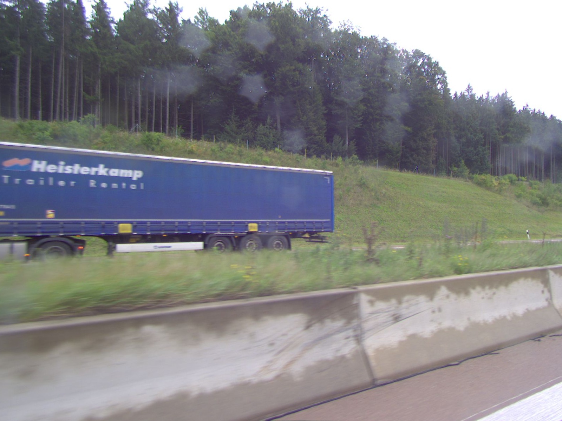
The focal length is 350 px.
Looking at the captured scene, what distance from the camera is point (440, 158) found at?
252ft

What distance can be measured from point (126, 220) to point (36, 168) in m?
3.12

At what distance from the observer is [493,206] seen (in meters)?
53.1

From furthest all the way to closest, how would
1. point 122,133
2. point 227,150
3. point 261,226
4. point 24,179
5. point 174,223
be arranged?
point 227,150, point 122,133, point 261,226, point 174,223, point 24,179

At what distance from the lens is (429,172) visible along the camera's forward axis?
221ft

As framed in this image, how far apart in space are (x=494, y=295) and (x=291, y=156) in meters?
48.2

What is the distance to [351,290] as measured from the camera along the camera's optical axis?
3217 mm

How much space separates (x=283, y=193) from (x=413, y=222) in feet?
87.2

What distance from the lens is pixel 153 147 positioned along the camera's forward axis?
134ft

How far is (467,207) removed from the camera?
48.6 m

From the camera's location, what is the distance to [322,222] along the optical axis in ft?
55.2

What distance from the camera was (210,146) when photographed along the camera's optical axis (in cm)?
4326

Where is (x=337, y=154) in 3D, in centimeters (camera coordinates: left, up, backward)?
(-1017, 979, -6198)

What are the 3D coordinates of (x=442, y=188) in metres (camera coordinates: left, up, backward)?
(-27.02, 3.58, -56.16)

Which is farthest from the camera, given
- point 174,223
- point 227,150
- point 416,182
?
point 416,182

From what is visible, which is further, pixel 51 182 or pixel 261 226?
pixel 261 226

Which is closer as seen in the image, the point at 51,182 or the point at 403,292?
the point at 403,292

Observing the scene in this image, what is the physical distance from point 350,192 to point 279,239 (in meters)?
4.67

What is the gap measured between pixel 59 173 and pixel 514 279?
13231 millimetres

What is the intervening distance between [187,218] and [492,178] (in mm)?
69536

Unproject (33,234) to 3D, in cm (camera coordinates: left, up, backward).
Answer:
(802, -74, -1177)

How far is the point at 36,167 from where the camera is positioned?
11841mm

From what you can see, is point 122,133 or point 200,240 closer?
point 200,240
